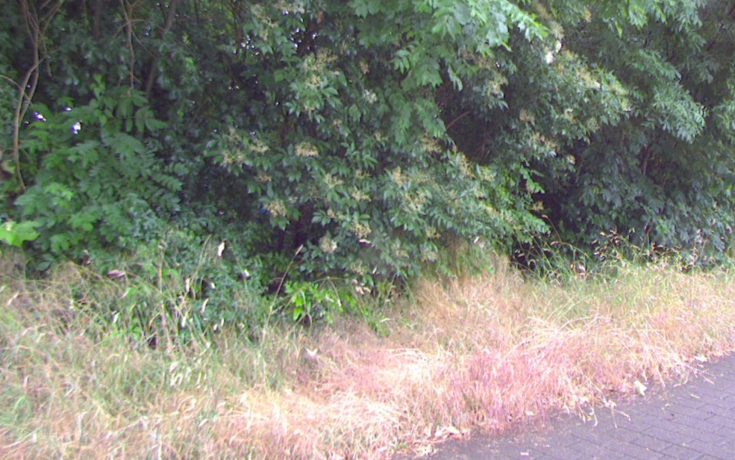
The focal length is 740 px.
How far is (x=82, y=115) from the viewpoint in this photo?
167 inches

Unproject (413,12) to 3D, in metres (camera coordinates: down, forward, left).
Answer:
(-1.22, 4.24, -0.27)

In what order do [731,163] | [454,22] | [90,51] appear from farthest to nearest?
[731,163] → [90,51] → [454,22]

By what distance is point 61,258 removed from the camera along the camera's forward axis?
4365 millimetres

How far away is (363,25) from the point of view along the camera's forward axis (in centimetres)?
445

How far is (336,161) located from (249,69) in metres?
1.31

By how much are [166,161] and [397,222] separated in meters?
1.57

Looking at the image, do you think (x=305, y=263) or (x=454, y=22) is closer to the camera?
(x=454, y=22)

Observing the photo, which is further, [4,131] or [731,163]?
[731,163]

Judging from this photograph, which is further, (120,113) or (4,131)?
(120,113)

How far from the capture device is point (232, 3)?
5.42 meters

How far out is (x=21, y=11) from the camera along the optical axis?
4532 millimetres

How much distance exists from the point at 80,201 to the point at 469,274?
3183 mm

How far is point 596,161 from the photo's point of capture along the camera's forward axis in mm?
7643

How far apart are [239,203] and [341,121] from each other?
0.95m

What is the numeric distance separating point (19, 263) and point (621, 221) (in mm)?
6284

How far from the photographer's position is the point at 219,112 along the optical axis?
4810mm

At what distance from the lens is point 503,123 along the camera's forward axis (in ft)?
20.6

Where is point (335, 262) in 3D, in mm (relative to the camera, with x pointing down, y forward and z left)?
(206, 5000, 209)

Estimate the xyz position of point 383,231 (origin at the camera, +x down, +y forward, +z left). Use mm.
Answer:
(4, 4994, -115)

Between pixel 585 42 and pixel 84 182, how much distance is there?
485 centimetres

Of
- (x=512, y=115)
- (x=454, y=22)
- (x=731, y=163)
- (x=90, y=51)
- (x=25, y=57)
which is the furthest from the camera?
(x=731, y=163)

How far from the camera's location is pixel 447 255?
238 inches
